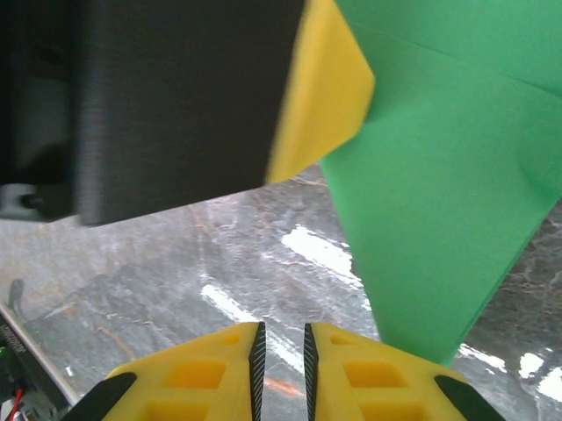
Operator: What lateral and vertical jog brings the TCP onto the line toward the sheet near 439,194, in centimeters?
Robot: 3.9 right, then 3.7 up
Operator: How much more forward travel do the fingers need to be level with the sheet near 439,194, in centimeters? Just the number.
Robot: 1.1
